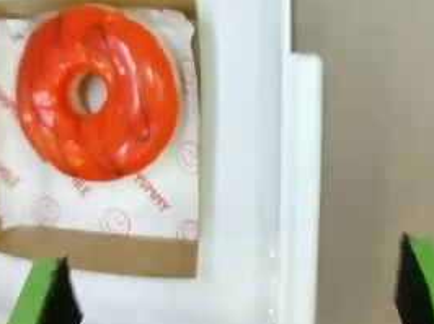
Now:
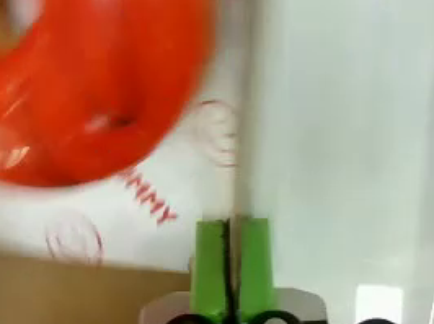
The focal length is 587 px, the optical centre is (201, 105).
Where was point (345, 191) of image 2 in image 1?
[219, 190]
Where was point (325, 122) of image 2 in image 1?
[208, 155]
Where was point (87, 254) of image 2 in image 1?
[92, 227]
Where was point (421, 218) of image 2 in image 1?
[258, 206]
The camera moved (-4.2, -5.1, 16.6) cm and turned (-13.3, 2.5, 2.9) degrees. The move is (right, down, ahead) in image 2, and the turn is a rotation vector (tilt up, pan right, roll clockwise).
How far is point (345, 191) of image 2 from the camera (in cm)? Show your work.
Match in image 1: (219, 190)
Lens distortion: small
With the camera's turn undone = (219, 190) rotated by (13.3, -2.5, -2.9) degrees = (194, 53)
Shift in x = 194 - 345 = -151 px
Pixels from centre = 194 - 201 = -7 px
Depth = (focal length * move right - pixels from centre * move ahead) / shift = (587 * (-4.2) - (-7) * 16.6) / (-151) = (-2465.4 - (-116.2)) / (-151) = -2349.2 / (-151) = 15.6 cm
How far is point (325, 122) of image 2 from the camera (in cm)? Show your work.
Match in image 1: (208, 155)
Lens distortion: small
With the camera's turn undone = (208, 155) rotated by (13.3, -2.5, -2.9) degrees = (181, 18)
Shift in x = 181 - 325 = -144 px
Pixels from centre = 181 - 201 = -20 px
Depth = (focal length * move right - pixels from centre * move ahead) / shift = (587 * (-4.2) - (-20) * 16.6) / (-144) = (-2465.4 - (-332)) / (-144) = -2133.4 / (-144) = 14.8 cm
